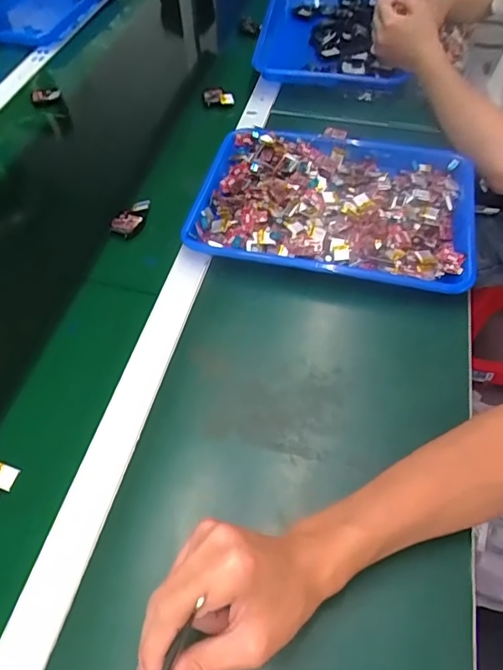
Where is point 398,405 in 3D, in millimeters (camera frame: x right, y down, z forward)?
(140, 67, 462)

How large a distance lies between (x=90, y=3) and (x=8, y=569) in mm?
1055

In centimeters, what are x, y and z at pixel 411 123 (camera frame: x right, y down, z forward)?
(23.0, -30.4, 70.1)

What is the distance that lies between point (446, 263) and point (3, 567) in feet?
1.972

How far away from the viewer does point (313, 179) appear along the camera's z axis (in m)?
0.617

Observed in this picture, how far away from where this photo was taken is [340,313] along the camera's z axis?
0.537 metres

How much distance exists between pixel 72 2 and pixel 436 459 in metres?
1.230

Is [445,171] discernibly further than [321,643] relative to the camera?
Yes

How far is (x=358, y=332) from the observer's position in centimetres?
51.7

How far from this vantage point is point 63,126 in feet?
7.374

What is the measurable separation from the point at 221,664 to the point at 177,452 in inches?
6.85

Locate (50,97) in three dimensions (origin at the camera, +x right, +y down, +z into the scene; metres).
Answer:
(-0.333, -0.394, 0.810)

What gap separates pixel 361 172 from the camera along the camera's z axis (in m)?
0.638

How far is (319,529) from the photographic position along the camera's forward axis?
14.33 inches

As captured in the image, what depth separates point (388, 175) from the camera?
0.641m

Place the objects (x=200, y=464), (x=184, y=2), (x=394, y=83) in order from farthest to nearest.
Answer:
1. (x=184, y=2)
2. (x=394, y=83)
3. (x=200, y=464)

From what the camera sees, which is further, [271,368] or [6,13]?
[6,13]

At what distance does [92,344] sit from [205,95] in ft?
1.506

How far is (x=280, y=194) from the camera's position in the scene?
595mm

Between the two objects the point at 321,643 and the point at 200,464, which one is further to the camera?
the point at 200,464

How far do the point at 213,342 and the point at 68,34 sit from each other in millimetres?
766

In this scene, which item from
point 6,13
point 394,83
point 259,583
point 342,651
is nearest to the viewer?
point 259,583

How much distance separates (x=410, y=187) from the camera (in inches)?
24.13
